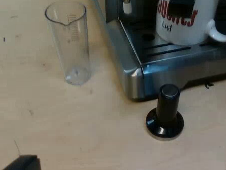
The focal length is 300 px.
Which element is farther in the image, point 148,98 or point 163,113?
point 148,98

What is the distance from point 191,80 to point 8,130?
0.256 metres

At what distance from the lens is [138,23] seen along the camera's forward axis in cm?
46.7

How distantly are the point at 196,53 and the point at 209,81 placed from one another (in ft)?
0.211

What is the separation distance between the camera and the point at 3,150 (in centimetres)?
38.1

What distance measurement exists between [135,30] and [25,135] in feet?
0.705

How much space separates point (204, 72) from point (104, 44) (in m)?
0.183

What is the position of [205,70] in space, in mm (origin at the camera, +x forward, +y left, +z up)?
(420, -128, 20)

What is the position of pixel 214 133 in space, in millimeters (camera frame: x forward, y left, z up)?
(389, -131, -63)

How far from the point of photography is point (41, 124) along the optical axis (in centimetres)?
40.9

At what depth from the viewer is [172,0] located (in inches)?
9.88

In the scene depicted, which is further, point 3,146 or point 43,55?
point 43,55

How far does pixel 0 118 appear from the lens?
16.46 inches

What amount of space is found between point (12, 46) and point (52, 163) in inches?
9.64

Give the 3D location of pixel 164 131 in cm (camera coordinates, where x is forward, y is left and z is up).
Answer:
(38.2, -6.6, -5.9)

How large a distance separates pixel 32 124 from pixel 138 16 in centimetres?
22.0

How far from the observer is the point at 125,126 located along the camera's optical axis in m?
0.401

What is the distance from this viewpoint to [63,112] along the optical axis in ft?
1.384

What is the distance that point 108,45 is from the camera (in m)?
0.487

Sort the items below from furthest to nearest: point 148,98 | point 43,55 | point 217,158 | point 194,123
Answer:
1. point 43,55
2. point 148,98
3. point 194,123
4. point 217,158

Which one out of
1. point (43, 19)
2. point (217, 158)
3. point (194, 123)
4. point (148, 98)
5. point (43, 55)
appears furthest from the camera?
point (43, 19)

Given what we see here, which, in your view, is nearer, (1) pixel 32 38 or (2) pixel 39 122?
(2) pixel 39 122

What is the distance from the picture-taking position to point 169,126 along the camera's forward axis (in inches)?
15.01
